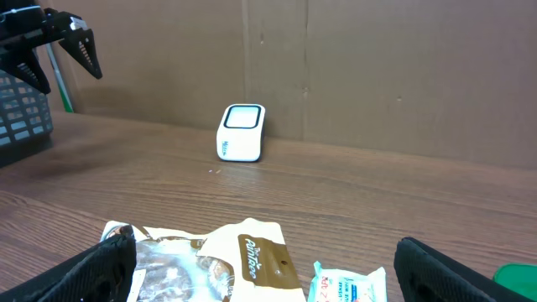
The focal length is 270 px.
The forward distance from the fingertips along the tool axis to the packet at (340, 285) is 11.1 centimeters.
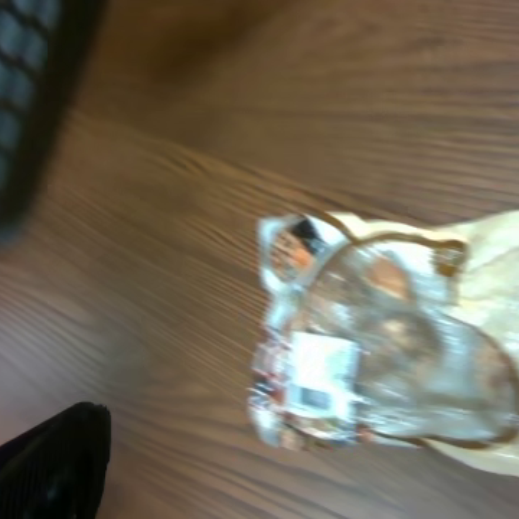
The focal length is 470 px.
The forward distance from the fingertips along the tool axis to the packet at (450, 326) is 16.2 centimeters.
